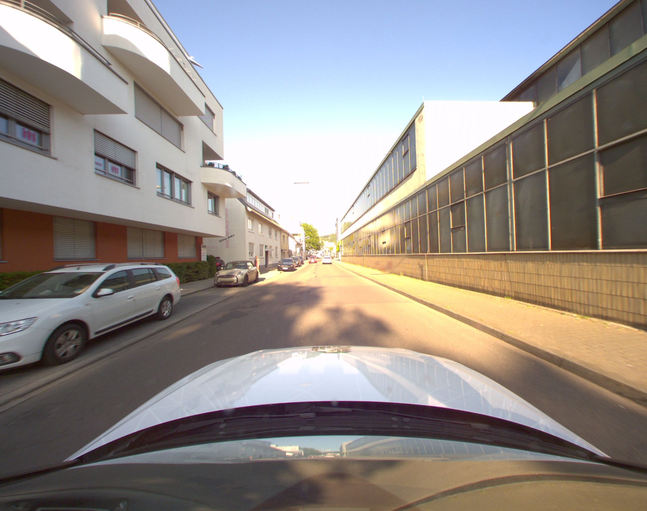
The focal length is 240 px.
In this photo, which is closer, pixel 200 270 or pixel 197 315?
pixel 197 315

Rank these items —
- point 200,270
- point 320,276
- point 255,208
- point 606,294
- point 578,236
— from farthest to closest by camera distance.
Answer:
point 255,208 → point 320,276 → point 200,270 → point 578,236 → point 606,294

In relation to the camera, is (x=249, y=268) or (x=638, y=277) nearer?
(x=638, y=277)

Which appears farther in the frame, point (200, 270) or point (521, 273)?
point (200, 270)

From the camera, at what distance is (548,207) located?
5644mm

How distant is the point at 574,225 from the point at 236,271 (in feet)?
43.6

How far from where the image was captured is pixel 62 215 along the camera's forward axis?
8227mm

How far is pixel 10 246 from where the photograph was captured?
284 inches

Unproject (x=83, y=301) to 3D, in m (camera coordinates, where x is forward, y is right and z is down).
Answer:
(4.25, -4.28, 0.82)

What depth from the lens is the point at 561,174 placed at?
211 inches

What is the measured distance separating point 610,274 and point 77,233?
612 inches

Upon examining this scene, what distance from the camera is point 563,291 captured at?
5253 millimetres

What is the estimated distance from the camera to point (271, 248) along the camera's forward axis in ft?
114

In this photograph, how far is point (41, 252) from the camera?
797 cm

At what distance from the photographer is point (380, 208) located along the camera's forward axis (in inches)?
790

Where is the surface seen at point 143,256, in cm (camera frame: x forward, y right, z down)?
(1259, -958, 11)

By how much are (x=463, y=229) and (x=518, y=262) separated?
8.91 feet

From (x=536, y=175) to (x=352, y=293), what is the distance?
21.7 feet

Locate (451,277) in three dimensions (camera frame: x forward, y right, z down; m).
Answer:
(9.64, 4.90, 0.90)

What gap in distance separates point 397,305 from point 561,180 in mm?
4852

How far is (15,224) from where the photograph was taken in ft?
24.1

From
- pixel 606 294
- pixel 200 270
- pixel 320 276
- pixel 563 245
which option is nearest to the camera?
pixel 606 294

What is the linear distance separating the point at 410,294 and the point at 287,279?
1042cm
